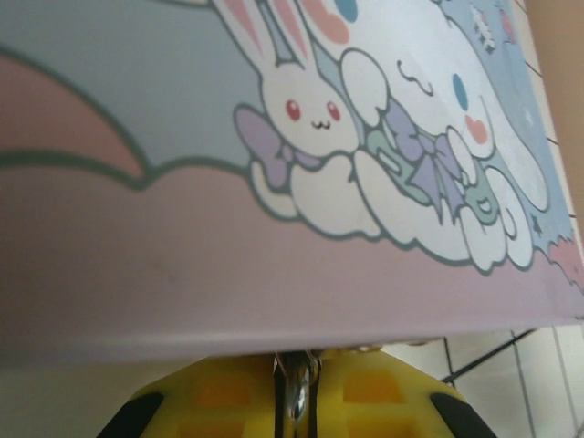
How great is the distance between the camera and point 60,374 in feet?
0.284

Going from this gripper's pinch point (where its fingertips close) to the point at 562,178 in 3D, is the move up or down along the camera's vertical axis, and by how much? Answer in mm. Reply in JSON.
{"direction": "up", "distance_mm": 92}

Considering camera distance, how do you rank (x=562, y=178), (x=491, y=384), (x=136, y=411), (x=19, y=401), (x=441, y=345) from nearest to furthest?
(x=136, y=411)
(x=19, y=401)
(x=441, y=345)
(x=491, y=384)
(x=562, y=178)

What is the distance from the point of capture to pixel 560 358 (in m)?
0.325

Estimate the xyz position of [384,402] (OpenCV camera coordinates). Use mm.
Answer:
(17, 32, 63)

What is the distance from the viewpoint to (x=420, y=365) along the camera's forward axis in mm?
182

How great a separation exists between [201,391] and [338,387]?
0.025 meters

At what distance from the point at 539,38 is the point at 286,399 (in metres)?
0.673

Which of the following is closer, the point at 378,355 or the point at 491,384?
the point at 378,355

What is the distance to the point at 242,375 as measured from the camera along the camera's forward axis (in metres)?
0.068

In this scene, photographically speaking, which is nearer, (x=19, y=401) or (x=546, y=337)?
(x=19, y=401)

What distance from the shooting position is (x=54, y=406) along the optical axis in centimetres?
8.5

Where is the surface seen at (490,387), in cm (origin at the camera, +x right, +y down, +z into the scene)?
(12.7, 10.6, 22.7)

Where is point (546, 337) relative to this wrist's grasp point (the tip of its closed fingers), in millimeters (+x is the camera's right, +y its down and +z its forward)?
(221, 67, 217)

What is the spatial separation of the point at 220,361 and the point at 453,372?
0.583 ft

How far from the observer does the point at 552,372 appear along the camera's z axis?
30.3 centimetres

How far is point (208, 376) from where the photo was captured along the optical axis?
0.225 ft

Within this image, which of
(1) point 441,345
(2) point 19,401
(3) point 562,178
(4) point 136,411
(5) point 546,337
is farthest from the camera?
(3) point 562,178

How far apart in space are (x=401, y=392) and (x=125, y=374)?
0.073 metres

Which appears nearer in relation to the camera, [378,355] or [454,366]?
[378,355]

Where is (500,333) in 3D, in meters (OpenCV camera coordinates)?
(0.148, 0.079, 0.252)

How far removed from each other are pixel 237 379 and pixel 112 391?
47 millimetres

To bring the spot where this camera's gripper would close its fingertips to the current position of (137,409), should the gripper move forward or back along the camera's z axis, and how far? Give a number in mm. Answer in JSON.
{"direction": "back", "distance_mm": 35}

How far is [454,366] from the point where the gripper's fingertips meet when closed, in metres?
0.151

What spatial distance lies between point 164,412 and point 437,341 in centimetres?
17.6

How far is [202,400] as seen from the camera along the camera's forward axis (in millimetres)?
62

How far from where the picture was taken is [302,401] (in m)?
0.061
